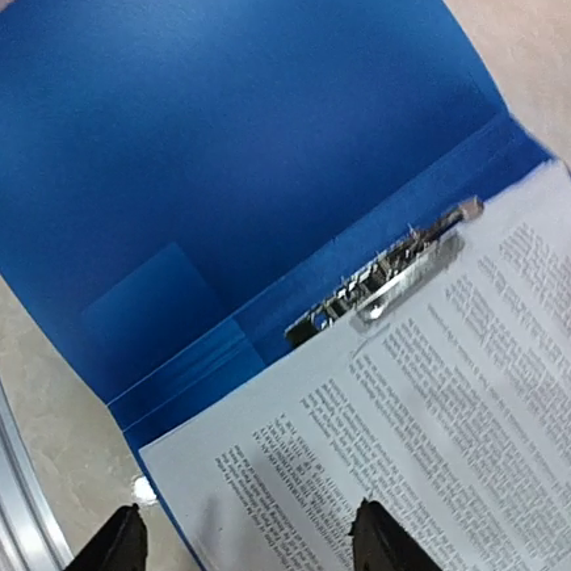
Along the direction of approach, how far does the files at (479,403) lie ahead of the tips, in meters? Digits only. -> 0.097
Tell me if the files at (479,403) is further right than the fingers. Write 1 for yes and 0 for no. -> 1
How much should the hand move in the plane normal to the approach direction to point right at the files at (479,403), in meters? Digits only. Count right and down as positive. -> 0.119, 0.047
